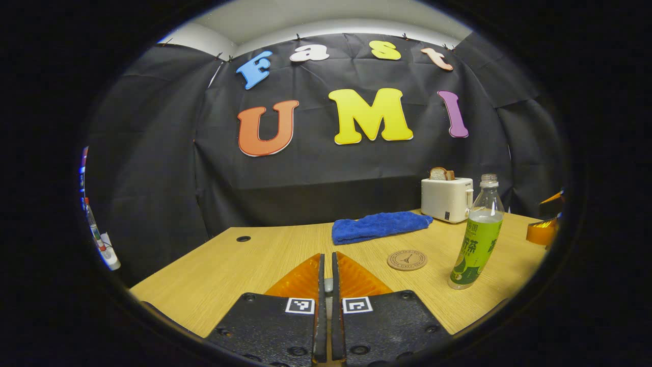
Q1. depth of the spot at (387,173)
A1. ~23.7 in

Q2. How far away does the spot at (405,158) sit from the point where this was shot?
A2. ~23.4 in

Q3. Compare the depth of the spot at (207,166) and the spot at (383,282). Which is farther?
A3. the spot at (207,166)

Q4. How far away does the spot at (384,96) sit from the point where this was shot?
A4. ~23.4 in

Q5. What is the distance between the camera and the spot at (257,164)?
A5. ~25.3 in

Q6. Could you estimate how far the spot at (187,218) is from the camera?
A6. ~21.3 in

